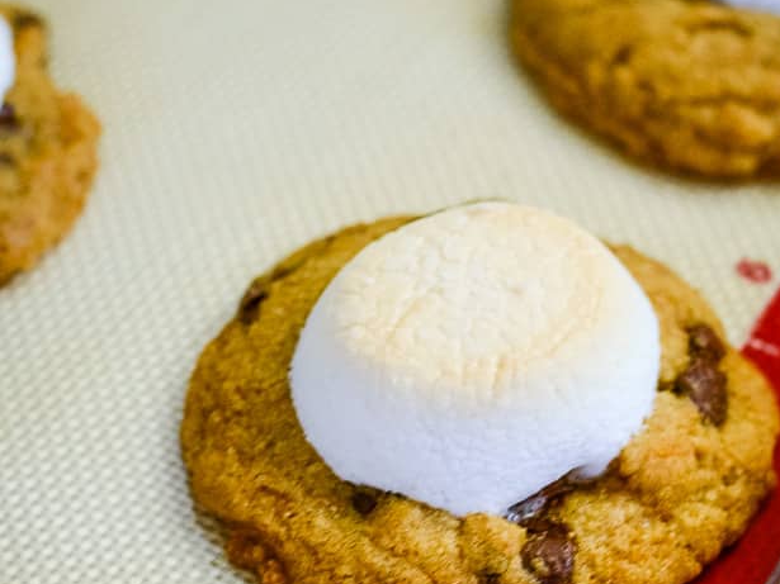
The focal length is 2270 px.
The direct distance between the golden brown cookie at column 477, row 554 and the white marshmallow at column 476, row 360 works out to 0.025 m.
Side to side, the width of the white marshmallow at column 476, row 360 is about 0.048 m.
